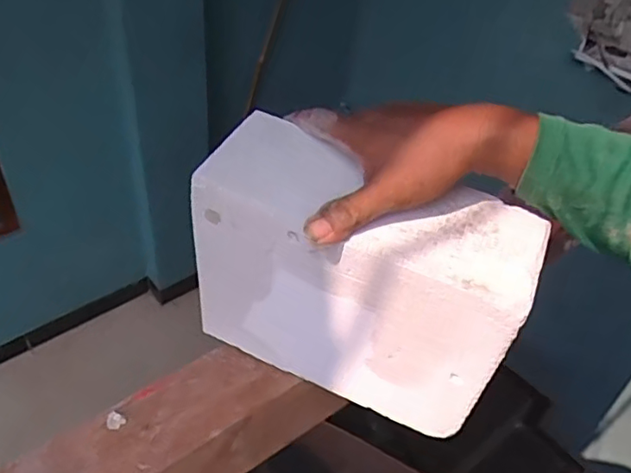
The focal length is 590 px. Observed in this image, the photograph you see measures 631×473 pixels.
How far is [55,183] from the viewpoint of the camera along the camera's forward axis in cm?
224.7

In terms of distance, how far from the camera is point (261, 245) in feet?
1.468

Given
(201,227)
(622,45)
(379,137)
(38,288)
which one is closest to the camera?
(379,137)

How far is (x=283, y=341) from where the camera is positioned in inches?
20.68

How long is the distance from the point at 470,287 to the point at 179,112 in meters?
2.081

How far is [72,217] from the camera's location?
7.741 ft

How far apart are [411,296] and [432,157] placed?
0.098m

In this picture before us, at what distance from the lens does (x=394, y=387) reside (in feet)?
1.634

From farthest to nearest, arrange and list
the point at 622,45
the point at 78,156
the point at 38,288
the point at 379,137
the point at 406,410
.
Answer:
the point at 38,288, the point at 78,156, the point at 622,45, the point at 406,410, the point at 379,137

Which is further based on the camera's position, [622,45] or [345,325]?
[622,45]

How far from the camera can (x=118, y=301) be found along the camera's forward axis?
2773mm

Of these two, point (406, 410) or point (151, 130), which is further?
point (151, 130)

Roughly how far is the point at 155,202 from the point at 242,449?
2.072 metres

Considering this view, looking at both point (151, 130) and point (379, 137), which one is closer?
point (379, 137)

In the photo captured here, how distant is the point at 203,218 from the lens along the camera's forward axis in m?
0.456

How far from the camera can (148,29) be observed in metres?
2.011

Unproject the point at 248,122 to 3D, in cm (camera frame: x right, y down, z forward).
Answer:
(-5.4, -9.2, 47.7)

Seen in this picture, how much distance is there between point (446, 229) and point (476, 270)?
0.039m

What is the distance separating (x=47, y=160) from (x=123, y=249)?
531mm

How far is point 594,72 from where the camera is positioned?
2042 millimetres

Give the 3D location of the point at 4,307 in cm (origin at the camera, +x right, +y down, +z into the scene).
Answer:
(-130.2, 29.8, 247.3)

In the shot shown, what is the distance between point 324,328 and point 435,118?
0.632ft

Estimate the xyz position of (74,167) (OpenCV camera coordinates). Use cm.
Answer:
(-91.8, -26.5, 224.9)
